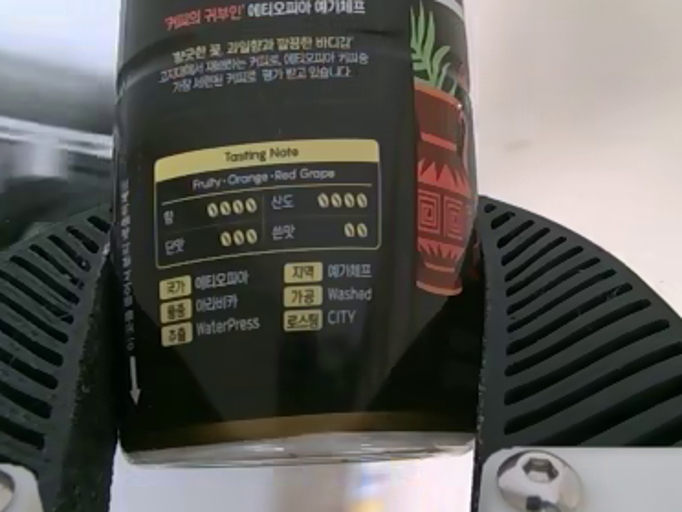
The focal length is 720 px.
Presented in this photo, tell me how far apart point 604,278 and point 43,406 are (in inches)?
2.83

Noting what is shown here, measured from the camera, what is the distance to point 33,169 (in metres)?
1.101

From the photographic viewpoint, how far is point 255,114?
9.8cm

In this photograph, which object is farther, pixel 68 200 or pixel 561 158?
pixel 68 200

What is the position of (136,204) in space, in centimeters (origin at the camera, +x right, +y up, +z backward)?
(-2.9, 0.7, -10.3)

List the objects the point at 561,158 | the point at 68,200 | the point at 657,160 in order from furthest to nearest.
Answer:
the point at 68,200
the point at 561,158
the point at 657,160

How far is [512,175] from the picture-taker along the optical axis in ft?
1.625

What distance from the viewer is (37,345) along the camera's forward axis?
3.54 inches

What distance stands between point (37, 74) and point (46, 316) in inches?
46.53

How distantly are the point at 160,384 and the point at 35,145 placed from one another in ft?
3.653

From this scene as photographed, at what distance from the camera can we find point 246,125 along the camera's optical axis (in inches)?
3.85

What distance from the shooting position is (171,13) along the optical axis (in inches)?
4.03

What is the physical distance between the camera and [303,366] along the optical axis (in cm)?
9.4

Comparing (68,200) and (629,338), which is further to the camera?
(68,200)

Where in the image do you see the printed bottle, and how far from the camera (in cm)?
(297, 149), 9.7 cm

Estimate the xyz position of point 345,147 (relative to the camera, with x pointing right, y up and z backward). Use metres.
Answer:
(0.001, 0.015, -0.097)

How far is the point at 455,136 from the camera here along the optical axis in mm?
105

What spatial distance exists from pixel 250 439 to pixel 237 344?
1.2cm
